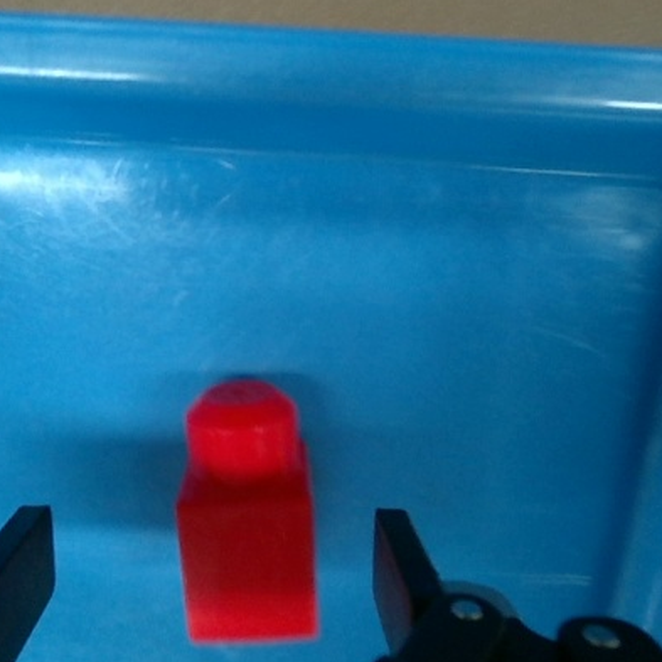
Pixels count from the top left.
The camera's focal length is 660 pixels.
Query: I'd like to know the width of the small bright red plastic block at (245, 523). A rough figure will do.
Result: 3 centimeters
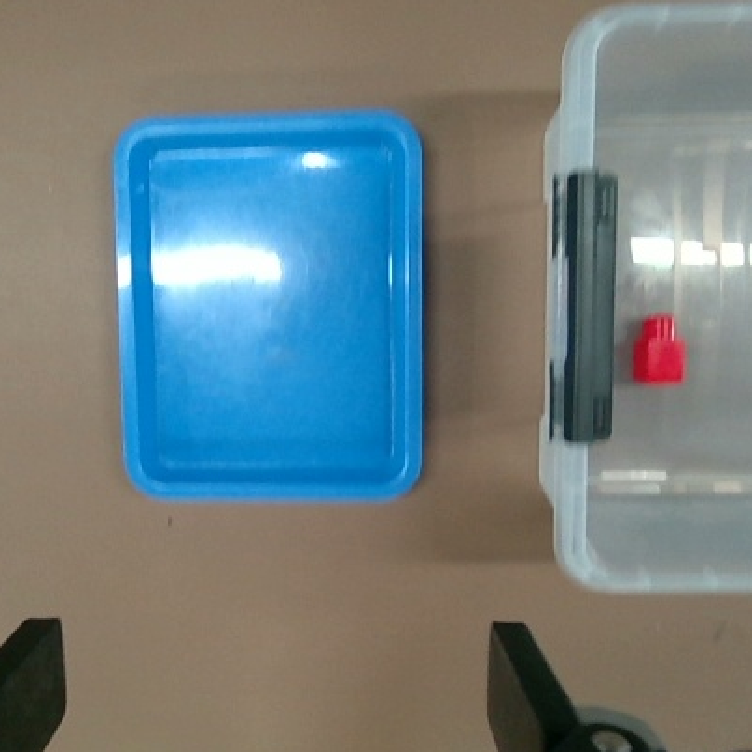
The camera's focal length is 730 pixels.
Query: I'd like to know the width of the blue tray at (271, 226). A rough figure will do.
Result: 26 centimeters
